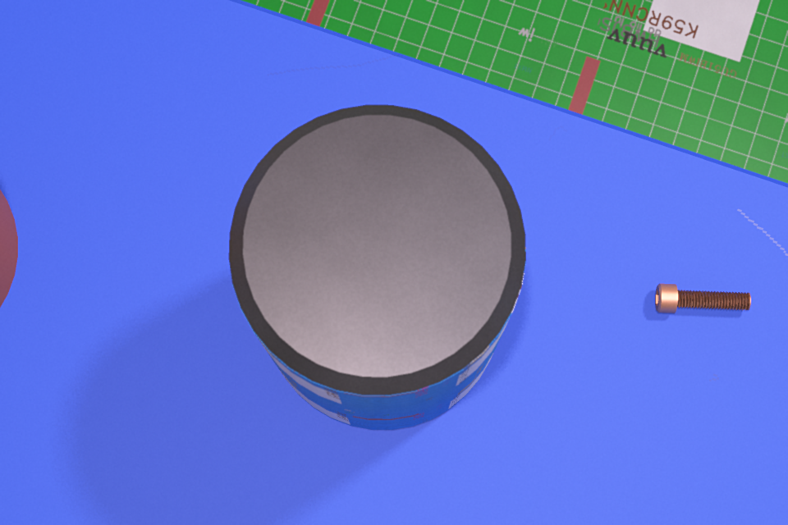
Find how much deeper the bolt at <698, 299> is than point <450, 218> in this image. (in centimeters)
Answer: About 10.0cm
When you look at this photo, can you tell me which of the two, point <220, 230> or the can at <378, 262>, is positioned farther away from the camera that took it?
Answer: Point <220, 230>
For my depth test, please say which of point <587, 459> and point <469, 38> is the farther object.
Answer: Point <469, 38>
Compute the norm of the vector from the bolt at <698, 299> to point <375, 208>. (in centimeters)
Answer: About 14.4cm
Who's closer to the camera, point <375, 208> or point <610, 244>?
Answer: Point <375, 208>
